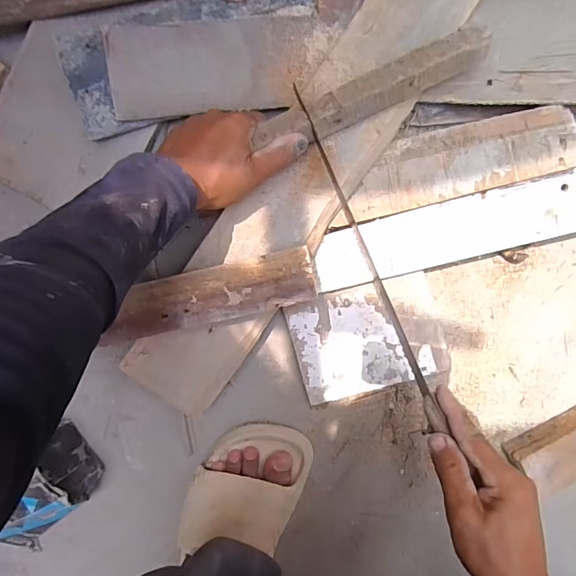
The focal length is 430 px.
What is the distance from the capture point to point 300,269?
1.388 feet

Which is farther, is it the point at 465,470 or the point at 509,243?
the point at 509,243

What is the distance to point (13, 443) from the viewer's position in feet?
0.707

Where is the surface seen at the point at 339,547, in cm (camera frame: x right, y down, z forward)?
(6.6, 33.6, 56.0)

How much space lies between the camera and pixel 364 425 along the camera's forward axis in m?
0.533

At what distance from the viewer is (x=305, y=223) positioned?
0.455 meters

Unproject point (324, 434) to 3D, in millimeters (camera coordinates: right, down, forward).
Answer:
(45, 180, 532)

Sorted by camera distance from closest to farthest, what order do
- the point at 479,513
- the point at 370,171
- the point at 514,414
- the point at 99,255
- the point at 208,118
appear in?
the point at 99,255, the point at 479,513, the point at 208,118, the point at 370,171, the point at 514,414

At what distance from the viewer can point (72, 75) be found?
432 mm

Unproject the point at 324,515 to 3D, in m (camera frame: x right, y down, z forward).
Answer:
(0.047, 0.289, 0.548)

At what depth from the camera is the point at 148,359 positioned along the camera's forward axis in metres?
0.492

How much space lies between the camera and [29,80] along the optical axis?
1.469 ft

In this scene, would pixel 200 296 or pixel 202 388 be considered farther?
pixel 202 388

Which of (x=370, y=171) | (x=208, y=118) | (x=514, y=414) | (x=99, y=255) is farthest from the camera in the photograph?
(x=514, y=414)

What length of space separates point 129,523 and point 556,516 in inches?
20.65

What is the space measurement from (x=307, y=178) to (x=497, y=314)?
27.9 centimetres

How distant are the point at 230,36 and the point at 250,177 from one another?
0.493ft

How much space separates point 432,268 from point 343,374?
0.525 feet

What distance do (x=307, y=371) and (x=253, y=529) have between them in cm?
18.1

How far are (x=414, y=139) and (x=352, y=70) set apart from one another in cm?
9.6

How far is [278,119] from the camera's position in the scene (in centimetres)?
41.9

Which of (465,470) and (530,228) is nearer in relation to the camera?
(465,470)

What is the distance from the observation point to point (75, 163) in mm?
474
